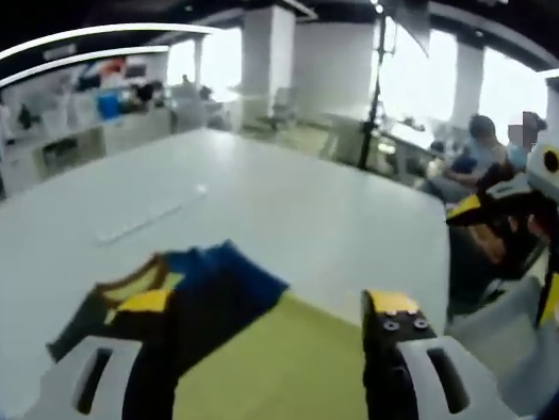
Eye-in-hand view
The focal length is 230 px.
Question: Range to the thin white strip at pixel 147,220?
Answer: ~17 in.

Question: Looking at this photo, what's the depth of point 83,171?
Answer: ~24 in.

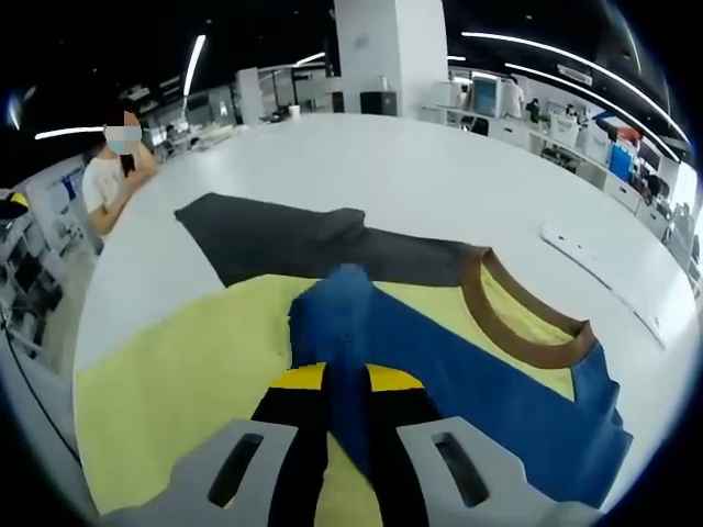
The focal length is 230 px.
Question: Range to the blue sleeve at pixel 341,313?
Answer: ~6 in.

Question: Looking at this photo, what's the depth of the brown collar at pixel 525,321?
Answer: ~5 in.

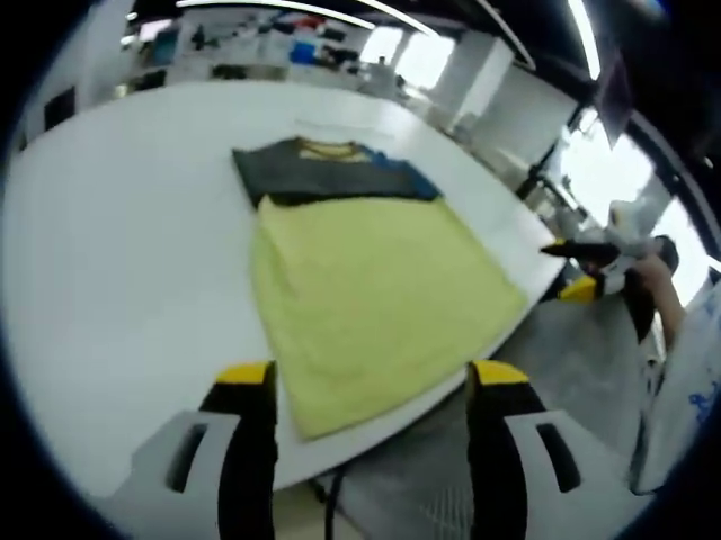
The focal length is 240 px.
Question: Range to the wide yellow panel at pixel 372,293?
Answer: ~9 in.

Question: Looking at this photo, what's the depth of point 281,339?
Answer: ~7 in.

